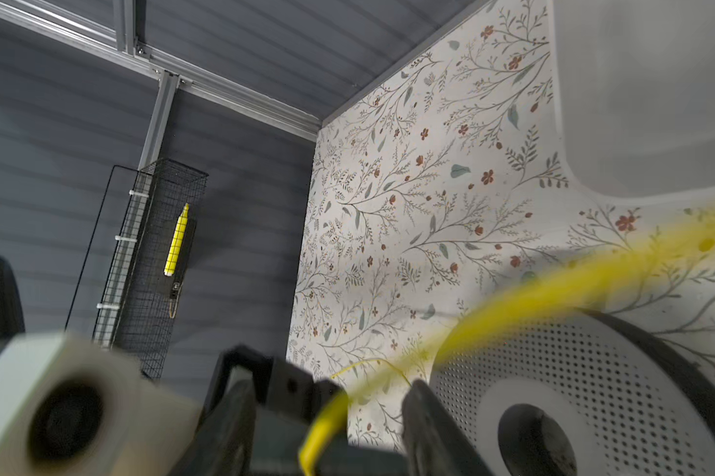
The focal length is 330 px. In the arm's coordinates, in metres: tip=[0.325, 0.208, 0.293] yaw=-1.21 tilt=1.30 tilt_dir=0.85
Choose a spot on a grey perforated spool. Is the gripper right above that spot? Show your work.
Grey perforated spool: at (657, 457)
Going straight down, the gripper lands at: (640, 411)
Error right in the image ≈ -0.002 m
Error up in the image ≈ -0.020 m
Image right, in the arm's axes = (cos(yaw), sin(yaw)) = (cos(-1.21), sin(-1.21)) = (0.353, -0.936)
Image up, in the arm's axes = (-sin(yaw), cos(yaw)) = (0.936, 0.353)
Move = error right * image right + error up * image up = -0.002 * (0.353, -0.936) + (-0.020) * (0.936, 0.353) = (-0.019, -0.005) m
Target = tip + move = (0.325, 0.208) + (-0.019, -0.005) = (0.306, 0.203) m
Length of the move = sqrt((-0.019)^2 + (-0.005)^2) = 0.01965 m
Lined up (within 0.02 m)? 0.01965 < 0.02, so yes
